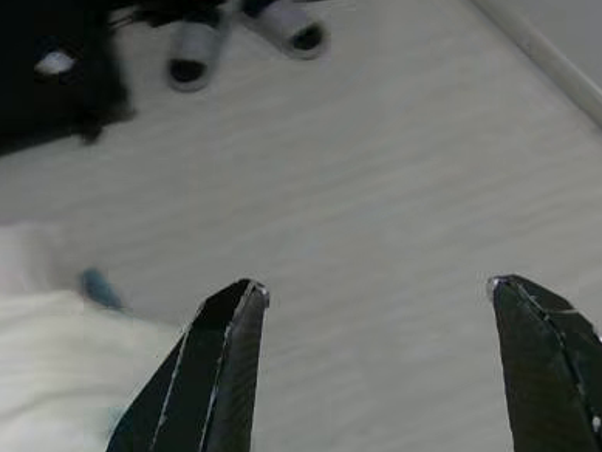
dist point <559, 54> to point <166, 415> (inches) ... 50
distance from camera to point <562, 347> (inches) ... 3
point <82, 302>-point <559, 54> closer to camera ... point <82, 302>
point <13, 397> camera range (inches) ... 19
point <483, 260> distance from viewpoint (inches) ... 40
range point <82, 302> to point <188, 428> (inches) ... 22
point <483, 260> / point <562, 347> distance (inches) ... 38
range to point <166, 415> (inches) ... 3
